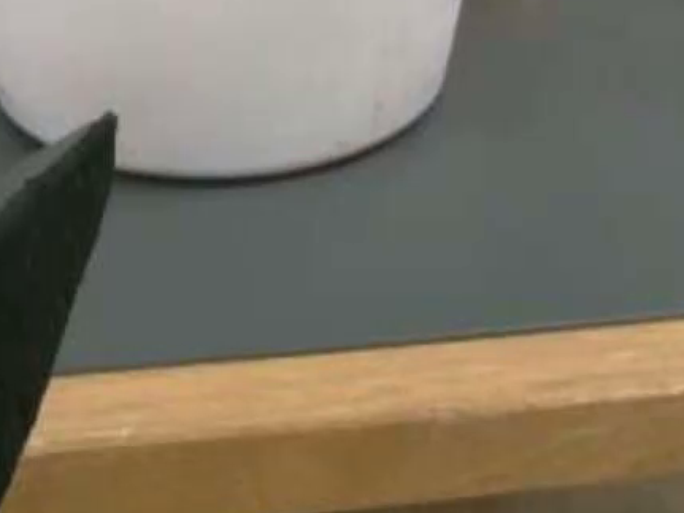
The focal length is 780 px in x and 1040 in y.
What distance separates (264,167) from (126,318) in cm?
7.6

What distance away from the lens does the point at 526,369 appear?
0.214m

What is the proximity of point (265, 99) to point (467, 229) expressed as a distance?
0.254 ft

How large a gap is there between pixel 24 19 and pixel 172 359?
0.104 meters

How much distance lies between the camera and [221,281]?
0.781ft

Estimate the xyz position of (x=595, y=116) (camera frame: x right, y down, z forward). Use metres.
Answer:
(0.108, -0.045, 0.321)

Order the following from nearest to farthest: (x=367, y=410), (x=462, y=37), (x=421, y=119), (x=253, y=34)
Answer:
(x=367, y=410) → (x=253, y=34) → (x=421, y=119) → (x=462, y=37)

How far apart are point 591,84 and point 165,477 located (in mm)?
236

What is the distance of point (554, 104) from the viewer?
1.083 ft

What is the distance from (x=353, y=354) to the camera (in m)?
0.218

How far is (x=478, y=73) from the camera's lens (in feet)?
1.150

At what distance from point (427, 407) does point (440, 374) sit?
0.036 feet

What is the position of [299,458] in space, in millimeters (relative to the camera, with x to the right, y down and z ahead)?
(-11, 38, 203)

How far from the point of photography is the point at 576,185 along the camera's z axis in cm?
28.2

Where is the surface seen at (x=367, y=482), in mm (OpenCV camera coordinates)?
(7, 44, 208)

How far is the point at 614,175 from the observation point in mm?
286

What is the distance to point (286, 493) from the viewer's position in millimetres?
207

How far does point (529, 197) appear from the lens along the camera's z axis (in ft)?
0.901

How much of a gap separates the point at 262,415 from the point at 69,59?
0.117 meters

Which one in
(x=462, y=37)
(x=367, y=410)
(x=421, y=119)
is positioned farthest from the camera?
(x=462, y=37)

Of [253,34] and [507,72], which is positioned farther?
[507,72]

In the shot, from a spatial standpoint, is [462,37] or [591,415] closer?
[591,415]

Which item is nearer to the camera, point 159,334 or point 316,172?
point 159,334
